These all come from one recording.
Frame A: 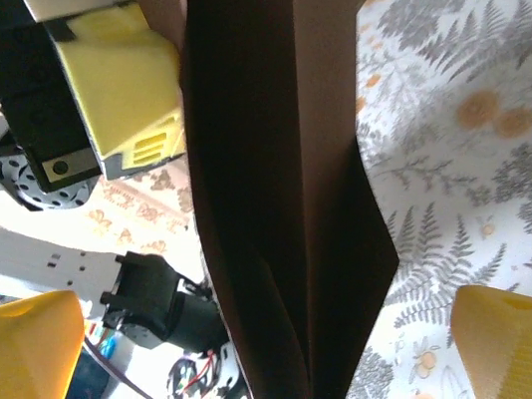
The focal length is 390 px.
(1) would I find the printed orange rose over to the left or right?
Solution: Right
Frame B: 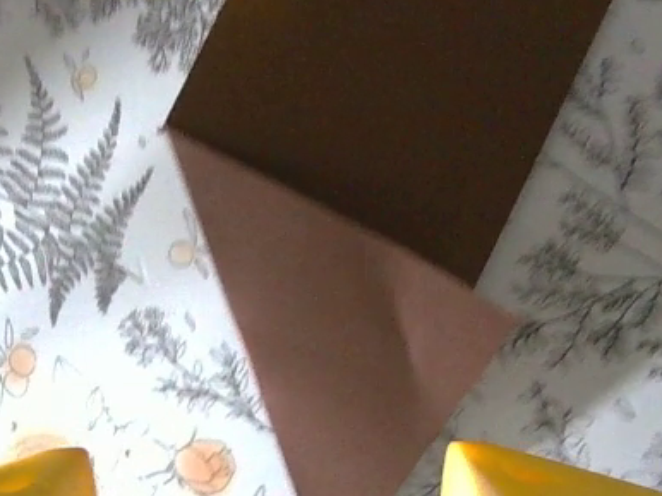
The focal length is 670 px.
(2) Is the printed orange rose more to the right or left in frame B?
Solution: Left
